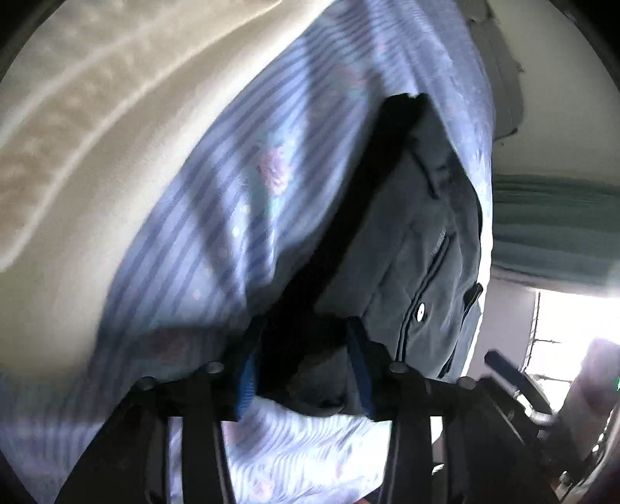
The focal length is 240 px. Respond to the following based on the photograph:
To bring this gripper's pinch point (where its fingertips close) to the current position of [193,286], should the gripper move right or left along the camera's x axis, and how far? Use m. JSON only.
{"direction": "left", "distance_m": 0.049}

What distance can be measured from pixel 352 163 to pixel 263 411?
0.159 metres

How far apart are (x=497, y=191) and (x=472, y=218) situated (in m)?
2.080

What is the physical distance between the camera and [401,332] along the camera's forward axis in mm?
158

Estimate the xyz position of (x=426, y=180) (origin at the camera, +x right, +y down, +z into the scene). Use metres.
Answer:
(0.081, -0.055, 0.143)

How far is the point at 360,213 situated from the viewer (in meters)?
0.126

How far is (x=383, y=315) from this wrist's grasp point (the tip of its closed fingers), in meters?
0.048

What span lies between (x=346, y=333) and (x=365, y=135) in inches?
4.92

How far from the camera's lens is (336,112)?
0.127 meters

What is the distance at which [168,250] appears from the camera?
84 millimetres

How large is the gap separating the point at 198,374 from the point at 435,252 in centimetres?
17.2

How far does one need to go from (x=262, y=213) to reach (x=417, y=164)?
10.6 centimetres

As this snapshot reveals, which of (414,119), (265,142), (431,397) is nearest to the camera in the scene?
(431,397)

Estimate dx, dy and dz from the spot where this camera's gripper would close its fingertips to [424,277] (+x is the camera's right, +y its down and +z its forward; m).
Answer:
(0.085, -0.023, 0.029)

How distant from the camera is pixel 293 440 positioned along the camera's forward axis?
138mm

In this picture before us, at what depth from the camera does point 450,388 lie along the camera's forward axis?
64 millimetres

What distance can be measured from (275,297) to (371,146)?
0.379 ft

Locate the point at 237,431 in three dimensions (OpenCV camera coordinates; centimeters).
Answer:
(-4.2, 10.2, 11.1)

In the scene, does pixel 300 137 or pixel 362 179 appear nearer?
pixel 300 137

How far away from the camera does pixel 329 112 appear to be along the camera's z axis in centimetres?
12.3

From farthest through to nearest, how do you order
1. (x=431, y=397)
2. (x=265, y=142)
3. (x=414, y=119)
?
1. (x=414, y=119)
2. (x=265, y=142)
3. (x=431, y=397)

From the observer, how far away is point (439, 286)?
0.179 m

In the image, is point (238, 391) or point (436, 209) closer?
point (238, 391)

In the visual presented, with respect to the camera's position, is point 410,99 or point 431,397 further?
point 410,99

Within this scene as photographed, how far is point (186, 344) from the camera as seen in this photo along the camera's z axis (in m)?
0.093

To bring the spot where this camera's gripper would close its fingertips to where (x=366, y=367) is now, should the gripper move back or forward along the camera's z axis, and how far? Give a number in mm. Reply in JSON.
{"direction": "back", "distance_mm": 50}

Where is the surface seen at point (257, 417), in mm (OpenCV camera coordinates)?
(-30, 93, 118)
